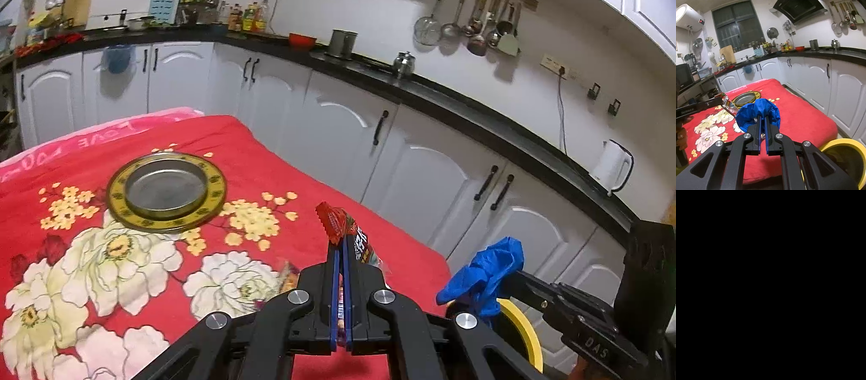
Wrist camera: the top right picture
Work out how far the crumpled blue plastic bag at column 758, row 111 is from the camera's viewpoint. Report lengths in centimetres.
12 cm
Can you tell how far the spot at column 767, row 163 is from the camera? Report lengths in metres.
0.19 m
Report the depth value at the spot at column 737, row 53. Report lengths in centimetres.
191 cm
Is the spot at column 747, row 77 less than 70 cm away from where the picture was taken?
no
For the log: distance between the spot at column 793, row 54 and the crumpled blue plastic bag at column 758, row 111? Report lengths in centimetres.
118 cm
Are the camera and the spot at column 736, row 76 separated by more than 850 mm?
yes
